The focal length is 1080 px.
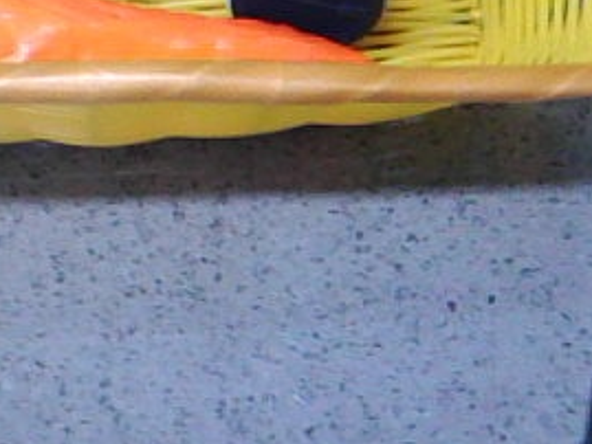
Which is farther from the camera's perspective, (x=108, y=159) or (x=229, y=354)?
(x=108, y=159)

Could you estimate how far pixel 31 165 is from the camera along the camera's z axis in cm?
32.4

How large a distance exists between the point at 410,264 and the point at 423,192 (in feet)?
0.084

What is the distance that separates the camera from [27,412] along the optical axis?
28.2 cm

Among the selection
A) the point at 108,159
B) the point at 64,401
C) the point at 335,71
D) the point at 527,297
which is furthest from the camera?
the point at 108,159

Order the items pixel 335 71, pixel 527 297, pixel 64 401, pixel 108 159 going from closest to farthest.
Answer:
pixel 335 71 → pixel 64 401 → pixel 527 297 → pixel 108 159

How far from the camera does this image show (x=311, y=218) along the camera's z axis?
0.317 meters

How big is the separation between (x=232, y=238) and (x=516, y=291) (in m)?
0.082

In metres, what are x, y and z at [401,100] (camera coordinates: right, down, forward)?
(0.026, -0.030, 0.269)

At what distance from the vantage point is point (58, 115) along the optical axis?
273mm

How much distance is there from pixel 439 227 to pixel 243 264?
0.058m

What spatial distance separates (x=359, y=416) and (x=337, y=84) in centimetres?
8.7

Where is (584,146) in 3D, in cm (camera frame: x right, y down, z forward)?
(8.8, -2.3, 33.4)

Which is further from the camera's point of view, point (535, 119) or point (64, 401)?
point (535, 119)

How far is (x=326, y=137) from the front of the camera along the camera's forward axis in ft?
1.090

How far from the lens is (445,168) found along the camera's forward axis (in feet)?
1.075

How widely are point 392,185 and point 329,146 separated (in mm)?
24

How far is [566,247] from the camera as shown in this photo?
31.4cm

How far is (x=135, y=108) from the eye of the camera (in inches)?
10.64

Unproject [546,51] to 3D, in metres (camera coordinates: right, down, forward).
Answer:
(0.071, -0.049, 0.310)

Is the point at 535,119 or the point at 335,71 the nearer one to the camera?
the point at 335,71

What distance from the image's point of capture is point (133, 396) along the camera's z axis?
28.6cm

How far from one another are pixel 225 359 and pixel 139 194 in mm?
59
